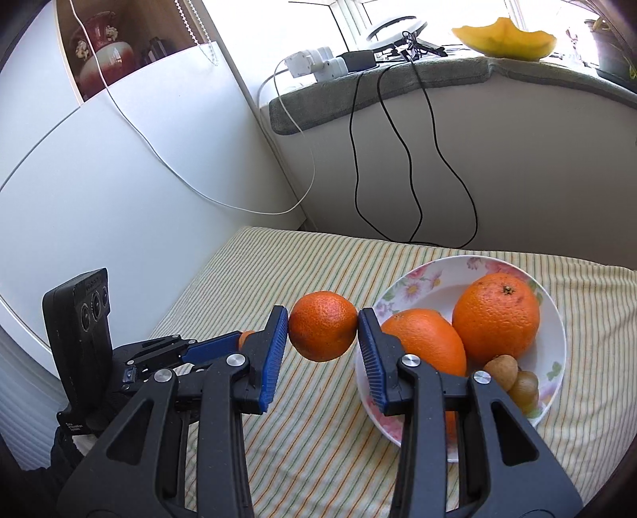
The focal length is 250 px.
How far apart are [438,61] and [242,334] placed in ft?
1.322

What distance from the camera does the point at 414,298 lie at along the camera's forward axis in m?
0.208

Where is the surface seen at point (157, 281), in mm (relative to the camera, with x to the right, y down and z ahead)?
(-284, 51, 358)

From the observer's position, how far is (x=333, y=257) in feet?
1.022

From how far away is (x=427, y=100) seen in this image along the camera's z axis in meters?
0.271

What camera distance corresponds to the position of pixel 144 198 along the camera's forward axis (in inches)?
12.63

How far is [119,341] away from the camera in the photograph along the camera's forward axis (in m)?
0.297

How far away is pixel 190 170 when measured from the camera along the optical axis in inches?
15.03

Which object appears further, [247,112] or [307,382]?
[247,112]

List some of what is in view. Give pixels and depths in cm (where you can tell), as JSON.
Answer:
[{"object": "round tangerine", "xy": [323, 332], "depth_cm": 10.7}, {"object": "white cabinet", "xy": [119, 179], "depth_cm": 27.9}, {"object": "floral bowl", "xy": [555, 319]}]

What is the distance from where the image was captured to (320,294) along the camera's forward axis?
119 mm

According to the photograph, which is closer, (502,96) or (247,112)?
(502,96)

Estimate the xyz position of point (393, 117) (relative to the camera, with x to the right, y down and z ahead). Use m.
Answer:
(0.109, -0.200, 0.315)

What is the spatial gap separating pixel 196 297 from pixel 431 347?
364 millimetres

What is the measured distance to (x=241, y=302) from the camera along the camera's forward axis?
0.322 metres

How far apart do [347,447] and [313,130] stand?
46.6 centimetres

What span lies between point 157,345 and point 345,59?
48.5 centimetres

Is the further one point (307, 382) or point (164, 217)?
point (164, 217)
